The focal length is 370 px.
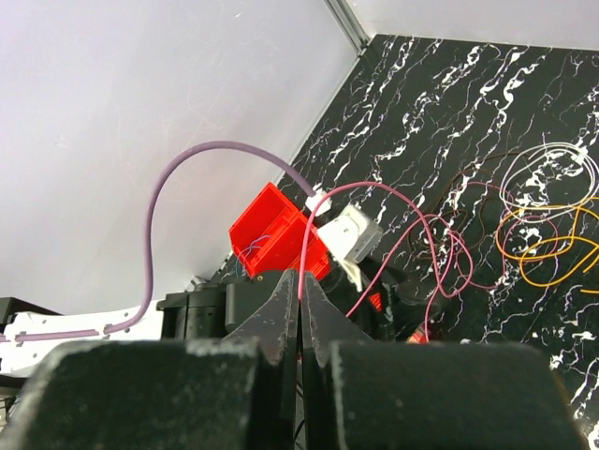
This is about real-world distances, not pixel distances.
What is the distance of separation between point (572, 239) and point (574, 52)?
1.074 ft

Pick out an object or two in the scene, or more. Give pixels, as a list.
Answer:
- pink cable (412, 226)

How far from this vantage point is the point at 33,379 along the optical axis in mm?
33

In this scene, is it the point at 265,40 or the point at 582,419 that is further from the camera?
the point at 265,40

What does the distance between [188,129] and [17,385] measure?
532 millimetres

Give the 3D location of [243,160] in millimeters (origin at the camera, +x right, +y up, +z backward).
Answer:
(-141, 162, -872)

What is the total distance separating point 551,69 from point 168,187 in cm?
74.9

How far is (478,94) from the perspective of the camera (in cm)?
66.8

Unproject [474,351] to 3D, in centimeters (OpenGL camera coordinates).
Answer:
(1.6, -1.1, -3.4)

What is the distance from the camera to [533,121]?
59.3cm

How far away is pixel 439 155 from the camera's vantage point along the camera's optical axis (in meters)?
0.668

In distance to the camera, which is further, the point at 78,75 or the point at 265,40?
the point at 265,40

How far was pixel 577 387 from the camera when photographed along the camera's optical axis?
0.443 meters

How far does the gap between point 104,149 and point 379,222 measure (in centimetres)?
52.9

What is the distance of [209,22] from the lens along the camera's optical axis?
0.695 metres

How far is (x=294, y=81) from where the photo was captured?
0.867 m

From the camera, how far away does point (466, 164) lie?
63.1 cm

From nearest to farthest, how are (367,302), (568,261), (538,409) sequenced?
(538,409) → (367,302) → (568,261)
